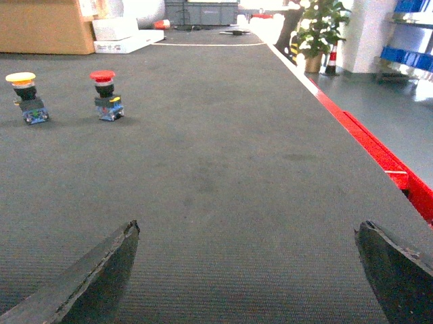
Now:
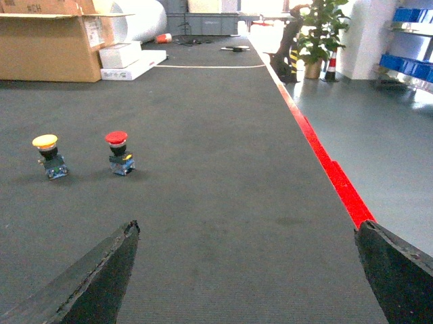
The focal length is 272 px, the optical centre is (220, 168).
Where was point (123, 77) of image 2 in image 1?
[117, 49]
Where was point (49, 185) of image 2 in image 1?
[26, 128]
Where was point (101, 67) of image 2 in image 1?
[94, 39]
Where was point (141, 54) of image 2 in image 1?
[137, 31]
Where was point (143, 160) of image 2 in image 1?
[134, 110]
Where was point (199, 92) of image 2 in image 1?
[197, 62]
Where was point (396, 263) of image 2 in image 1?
on the gripper
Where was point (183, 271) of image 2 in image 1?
[174, 200]
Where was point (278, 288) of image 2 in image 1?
[289, 215]
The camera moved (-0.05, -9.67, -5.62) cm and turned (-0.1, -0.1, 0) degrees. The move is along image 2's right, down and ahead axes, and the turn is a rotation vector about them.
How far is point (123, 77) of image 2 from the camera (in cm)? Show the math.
Match in image 1: (117, 49)
Lens distortion: small
Corrected for the turn = (117, 49) rotated by (0.1, 0.1, 0) degrees = (117, 49)
Shift in y = 49 - 77 = -28 px
Pixels from centre = 49 - 168 = -119 px
Depth = (focal length × move down - pixels from centre × move ahead) / shift = (272 × (-9.67) - (-119) × (-5.62)) / (-28) = (-2630.24 - 668.78) / (-28) = -3299.02 / (-28) = 117.8 cm
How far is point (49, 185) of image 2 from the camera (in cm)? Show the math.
Match in image 1: (26, 128)
Lens distortion: small
Corrected for the turn = (26, 128) rotated by (0.1, 0.1, 0) degrees = (27, 128)
Shift in y = 128 - 185 = -57 px
Pixels from centre = 128 - 168 = -40 px
Depth = (focal length × move down - pixels from centre × move ahead) / shift = (272 × (-9.67) - (-40) × (-5.62)) / (-57) = (-2630.24 - 224.8) / (-57) = -2855.04 / (-57) = 50.1 cm
